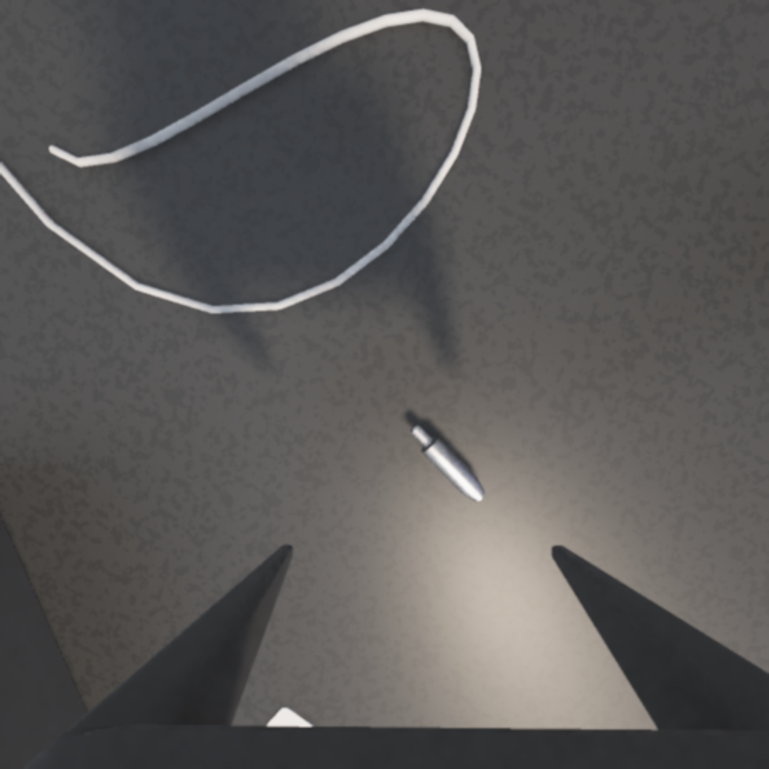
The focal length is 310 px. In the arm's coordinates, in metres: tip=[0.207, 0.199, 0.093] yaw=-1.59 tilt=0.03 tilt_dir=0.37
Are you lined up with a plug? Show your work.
Plug: at (449, 464)
Spot straight below the gripper: (410, 474)
Gap right in the picture ≈ 0.018 m
Gap up in the picture ≈ 0.009 m
Picture right, in the arm's axes = (cos(yaw), sin(yaw)) = (cos(-1.59), sin(-1.59)) = (-0.019, -1.000)
Picture up, in the arm's axes = (-sin(yaw), cos(yaw)) = (1.000, -0.019)
Move = gap right × picture right + gap up × picture up = 0.018 × (-0.019, -1.000) + 0.009 × (1.000, -0.019) = (0.009, -0.018) m
Goal = tip + move = (0.207, 0.199) + (0.009, -0.018) = (0.216, 0.181) m
Length of the move = √(0.009² + (-0.018)²) = 0.02012 m
Lined up (within 0.02 m)? 0.02012 ≥ 0.02, so no
